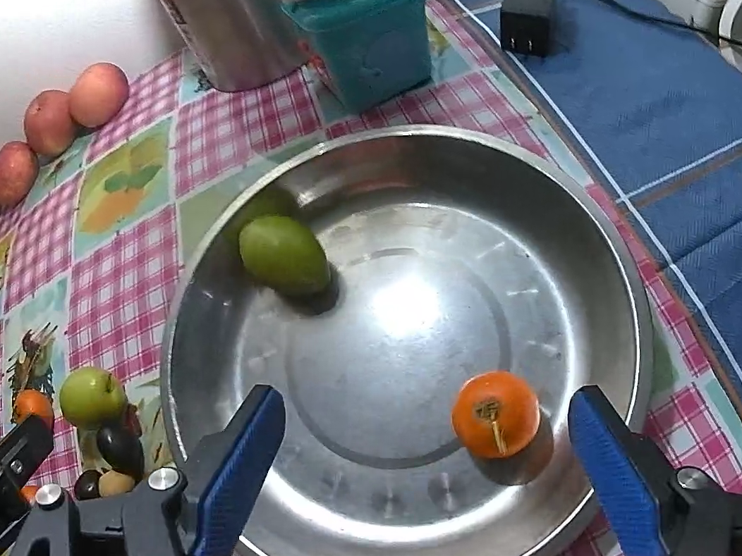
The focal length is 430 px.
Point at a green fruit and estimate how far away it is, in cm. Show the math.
Location: (282, 254)
Edge pixels: (261, 217), (304, 295)
Size in pixels = sqrt((304 - 261)**2 + (295 - 217)**2) = 89 px
Physical size ~ 4.7 cm
Depth = focal length * physical size / size in pixels = 430 * 4.7 / 89 = 22.7 cm
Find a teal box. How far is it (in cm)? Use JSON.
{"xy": [368, 38], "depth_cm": 23.3}
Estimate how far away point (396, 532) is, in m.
0.172
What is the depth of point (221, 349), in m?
0.216
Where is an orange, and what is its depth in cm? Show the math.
Location: (497, 404)
Edge pixels: (452, 422), (538, 407)
Size in pixels = sqrt((538 - 452)**2 + (422 - 407)**2) = 87 px
Physical size ~ 3.5 cm
Depth = focal length * physical size / size in pixels = 430 * 3.5 / 87 = 17.3 cm
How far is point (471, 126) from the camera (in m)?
0.267
